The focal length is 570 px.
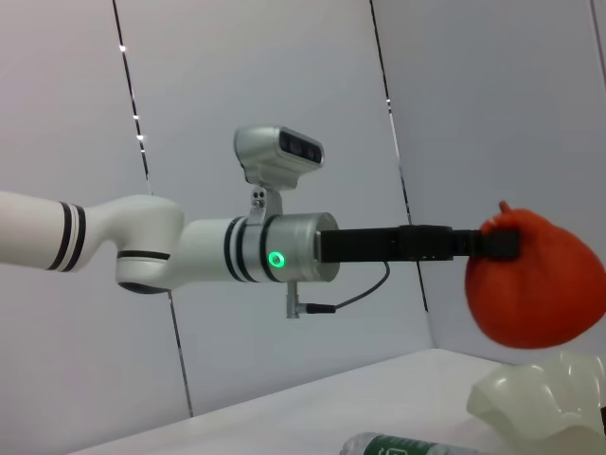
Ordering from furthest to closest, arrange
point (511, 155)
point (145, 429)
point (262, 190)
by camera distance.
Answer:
point (145, 429) → point (511, 155) → point (262, 190)

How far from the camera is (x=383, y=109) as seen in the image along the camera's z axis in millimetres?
949

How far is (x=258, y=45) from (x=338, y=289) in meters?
0.40

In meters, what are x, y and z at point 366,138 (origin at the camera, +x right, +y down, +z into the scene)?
(0.094, -0.148, 0.940)

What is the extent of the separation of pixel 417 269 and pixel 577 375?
39.0 centimetres

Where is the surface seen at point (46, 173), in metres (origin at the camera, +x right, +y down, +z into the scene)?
(-0.364, -0.076, 0.802)

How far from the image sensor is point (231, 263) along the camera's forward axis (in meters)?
0.49

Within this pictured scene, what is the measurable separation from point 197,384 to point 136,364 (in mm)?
93

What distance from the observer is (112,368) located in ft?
2.71

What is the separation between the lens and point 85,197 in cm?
81.8

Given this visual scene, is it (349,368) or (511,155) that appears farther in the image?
(349,368)

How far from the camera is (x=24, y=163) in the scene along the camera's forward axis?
31.22 inches

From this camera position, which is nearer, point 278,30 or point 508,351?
point 508,351

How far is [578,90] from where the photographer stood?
61.8 centimetres

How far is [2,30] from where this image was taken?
31.02 inches

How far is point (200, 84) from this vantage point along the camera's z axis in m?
0.87

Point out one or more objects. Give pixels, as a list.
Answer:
- orange (536,279)

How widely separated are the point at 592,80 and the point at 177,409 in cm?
69.0
